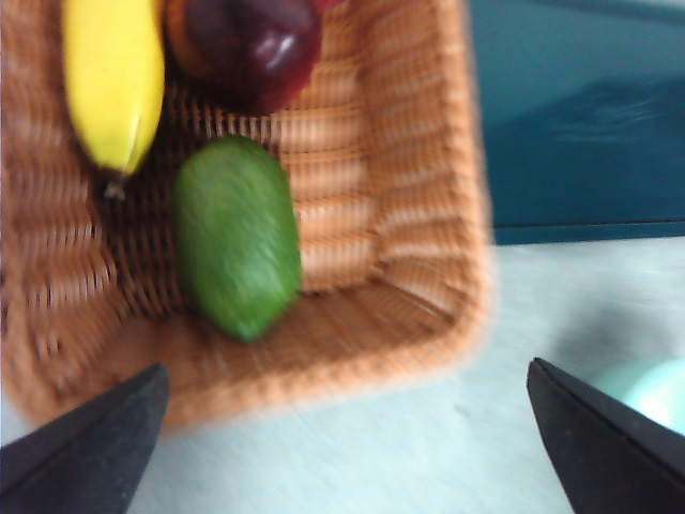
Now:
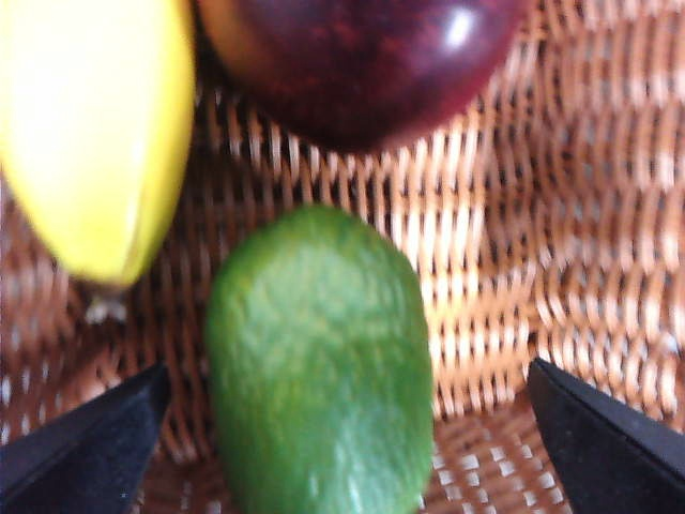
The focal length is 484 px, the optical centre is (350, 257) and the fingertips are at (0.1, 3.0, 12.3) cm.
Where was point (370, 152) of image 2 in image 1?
[263, 124]
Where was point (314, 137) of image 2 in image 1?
[227, 105]
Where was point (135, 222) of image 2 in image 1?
[134, 137]
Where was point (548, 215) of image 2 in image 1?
[371, 166]
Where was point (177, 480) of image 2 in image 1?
[152, 327]
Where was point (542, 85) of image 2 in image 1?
[362, 93]
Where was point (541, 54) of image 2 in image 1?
[360, 75]
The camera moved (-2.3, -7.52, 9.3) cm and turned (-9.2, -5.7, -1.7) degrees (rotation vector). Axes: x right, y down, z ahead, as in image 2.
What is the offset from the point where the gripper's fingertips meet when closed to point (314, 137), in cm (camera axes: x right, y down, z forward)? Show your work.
In image 1: (227, 105)
Lens distortion: small
Without the rotation = (227, 105) rotated by (9.2, 5.7, 1.7) degrees = (277, 15)
Disparity in y = 15 − 137 = -122 px
Pixels from centre = 15 − 257 = -242 px
Depth = (focal length × move down − pixels from centre × move ahead) / disparity = (484 × (-7.52) − (-242) × 9.3) / (-122) = (-3639.68 − (-2250.6)) / (-122) = -1389.08 / (-122) = 11.4 cm
Right of the camera = (x − centre x) × depth / focal length = (314 − 350) × 11.4 / 484 = -0.8 cm
Down from the camera = (y − centre y) × depth / focal length = (137 − 257) × 11.4 / 484 = -2.8 cm
Offset = (right, down, depth) − fingertips = (-0.8, -2.8, 11.4) − (0.1, 3.0, 12.3) = (-0.9, -5.8, -0.9) cm
Between the fingers? no
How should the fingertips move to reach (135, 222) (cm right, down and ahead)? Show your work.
In image 1: (134, 137)
Lens distortion: small
Without the rotation = (134, 137) rotated by (9.2, 5.7, 1.7) degrees = (184, 51)
Disparity in y = 51 − 222 = -171 px
Pixels from centre = 51 − 257 = -206 px
Depth = (focal length × move down − pixels from centre × move ahead) / disparity = (484 × (-7.52) − (-206) × 9.3) / (-171) = (-3639.68 − (-1915.8)) / (-171) = -1723.88 / (-171) = 10.1 cm
Right of the camera = (x − centre x) × depth / focal length = (135 − 350) × 10.1 / 484 = -4.5 cm
Down from the camera = (y − centre y) × depth / focal length = (222 − 257) × 10.1 / 484 = -0.7 cm
Offset = (right, down, depth) − fingertips = (-4.5, -0.7, 10.1) − (0.1, 3.0, 12.3) = (-4.6, -3.7, -2.2) cm
Between the fingers? no
